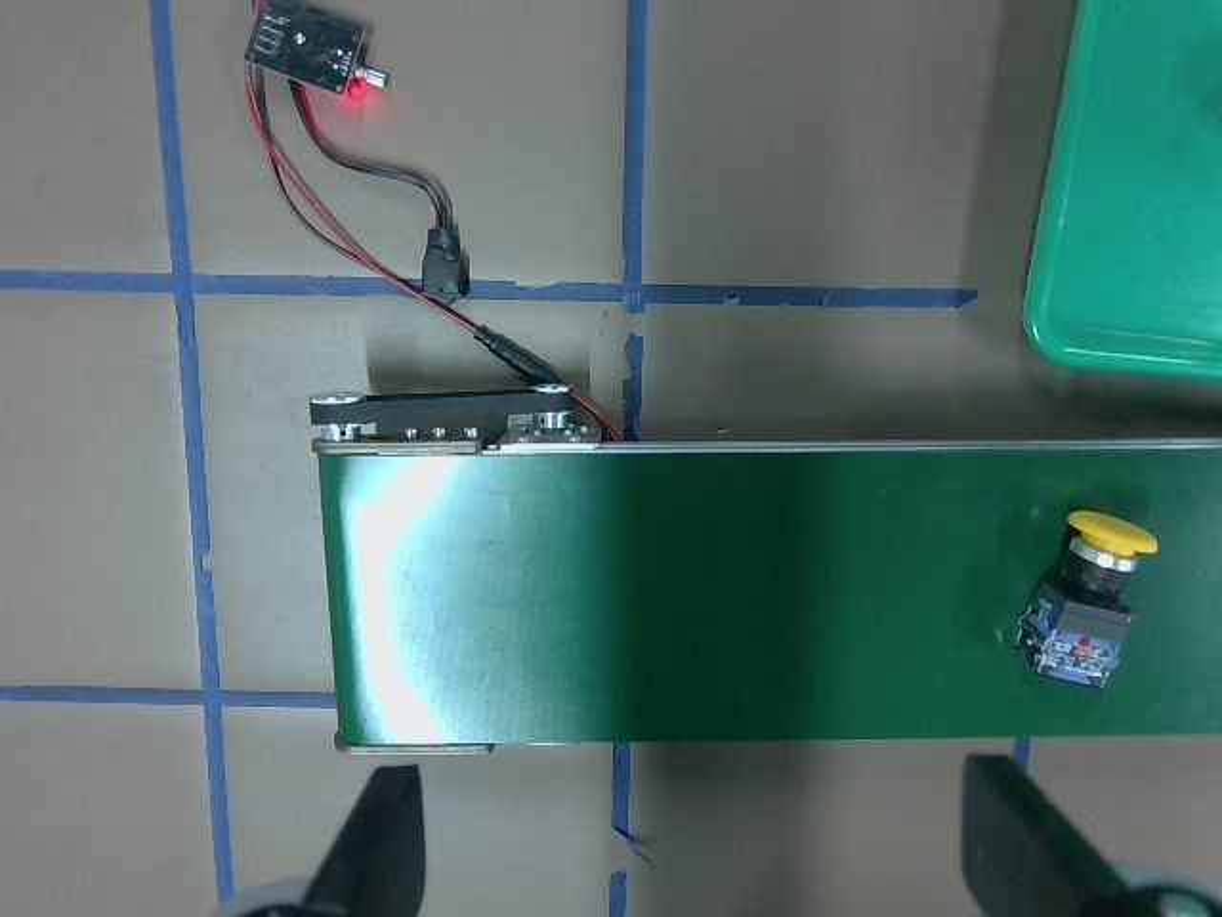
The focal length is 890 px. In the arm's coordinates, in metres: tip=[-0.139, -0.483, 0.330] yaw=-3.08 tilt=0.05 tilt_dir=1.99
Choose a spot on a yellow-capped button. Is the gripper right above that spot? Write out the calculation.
Yellow-capped button: at (1114, 535)
Spot straight below the gripper: (636, 493)
Offset right in the picture ≈ 0.222 m
Offset up in the picture ≈ -0.022 m
Picture right, in the arm's axes = (cos(yaw), sin(yaw)) = (cos(-3.08), sin(-3.08)) = (-0.998, -0.062)
Picture up, in the arm's axes = (-sin(yaw), cos(yaw)) = (0.062, -0.998)
Move = offset right × picture right + offset up × picture up = 0.222 × (-0.998, -0.062) + (-0.022) × (0.062, -0.998) = (-0.223, 0.008) m
Goal = tip + move = (-0.139, -0.483) + (-0.223, 0.008) = (-0.362, -0.475) m
Distance to move = √((-0.223)² + 0.008²) = 0.223 m
Lined up (within 0.02 m)? 0.223 ≥ 0.02, so no
